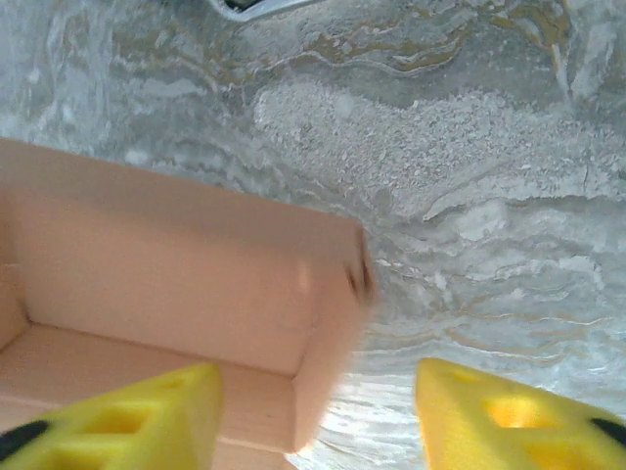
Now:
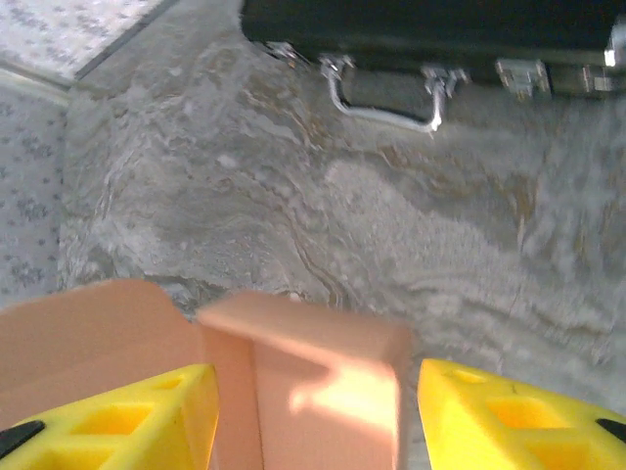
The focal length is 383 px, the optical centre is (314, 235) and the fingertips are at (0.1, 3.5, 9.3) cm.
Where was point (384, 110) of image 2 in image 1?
out of view
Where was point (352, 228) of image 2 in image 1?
[317, 172]
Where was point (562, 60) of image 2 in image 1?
out of view
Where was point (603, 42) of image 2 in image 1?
out of view
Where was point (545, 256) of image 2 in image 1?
[614, 85]
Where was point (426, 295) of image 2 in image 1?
[452, 218]
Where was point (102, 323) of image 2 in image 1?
out of view
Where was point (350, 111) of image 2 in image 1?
[247, 14]
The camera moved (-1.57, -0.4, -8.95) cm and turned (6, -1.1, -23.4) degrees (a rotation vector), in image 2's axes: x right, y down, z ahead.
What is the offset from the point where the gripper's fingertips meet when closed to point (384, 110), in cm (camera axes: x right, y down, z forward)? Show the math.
Match in image 1: out of view, so can't triangulate
Estimated depth ≈ 29.8 cm
Right of the camera = (x - centre x) * depth / focal length = (384 - 314) * 29.8 / 383 = 5.4 cm
Down from the camera = (y - centre y) * depth / focal length = (110 - 235) * 29.8 / 383 = -9.7 cm
From the fingertips = (right, down, depth) - fingertips = (5.4, -9.7, 29.8) - (0.1, 3.5, 9.3) = (5.3, -13.2, 20.5) cm
Between the fingers? no
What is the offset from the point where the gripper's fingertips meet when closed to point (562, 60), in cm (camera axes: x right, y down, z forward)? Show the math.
Match in image 1: out of view, so can't triangulate
Estimated depth ≈ 18.8 cm
Right of the camera ≈ 12.4 cm
Down from the camera ≈ -8.7 cm
From the fingertips = (right, down, depth) - fingertips = (12.4, -8.7, 18.8) - (0.1, 3.5, 9.3) = (12.3, -12.2, 9.5) cm
Between the fingers? no
